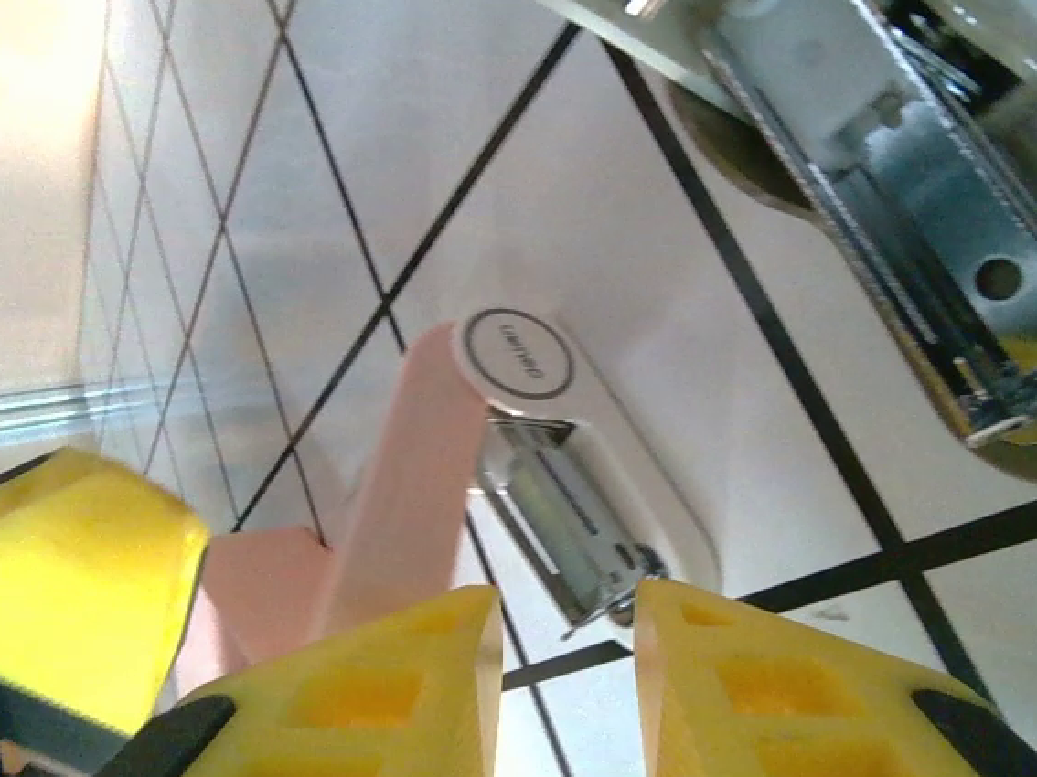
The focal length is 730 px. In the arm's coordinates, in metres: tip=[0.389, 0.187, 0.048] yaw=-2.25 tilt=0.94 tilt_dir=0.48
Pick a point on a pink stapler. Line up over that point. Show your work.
Pink stapler: pixel (514, 457)
Going straight down, the gripper lands at: (737, 549)
Error right in the picture ≈ -0.029 m
Error up in the picture ≈ 0.014 m
Picture right, in the arm's axes = (cos(yaw), sin(yaw)) = (cos(-2.25), sin(-2.25)) = (-0.628, -0.778)
Picture up, in the arm's axes = (-sin(yaw), cos(yaw)) = (0.778, -0.628)
Move = error right × picture right + error up × picture up = -0.029 × (-0.628, -0.778) + 0.014 × (0.778, -0.628) = (0.029, 0.014) m
Goal = tip + move = (0.389, 0.187) + (0.029, 0.014) = (0.418, 0.201) m
Length of the move = √(0.029² + 0.014²) = 0.032 m
Lined up to begin with (within 0.02 m)? 0.032 ≥ 0.02, so no
